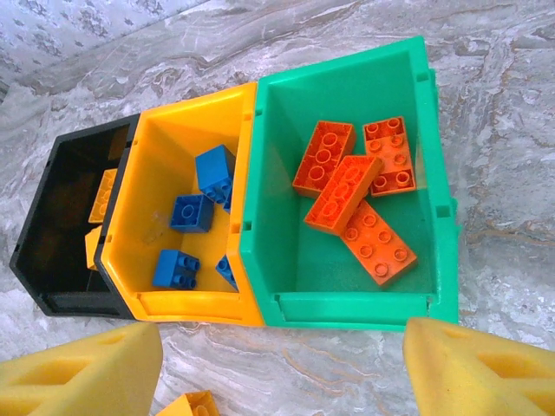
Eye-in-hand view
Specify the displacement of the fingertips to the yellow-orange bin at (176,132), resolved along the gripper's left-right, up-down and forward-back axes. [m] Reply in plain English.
Should be 0.096 m to the left, 0.002 m up and 0.247 m forward.
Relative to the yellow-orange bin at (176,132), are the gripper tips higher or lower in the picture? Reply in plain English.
In the picture, the gripper tips appear lower than the yellow-orange bin at (176,132).
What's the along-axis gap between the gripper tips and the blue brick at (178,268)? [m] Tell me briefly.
0.168 m forward.
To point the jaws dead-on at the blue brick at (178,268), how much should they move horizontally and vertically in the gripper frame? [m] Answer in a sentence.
To line the gripper up with the blue brick at (178,268) in its own frame, it should move 0.085 m to the left and 0.096 m down.
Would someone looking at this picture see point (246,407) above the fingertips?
No.
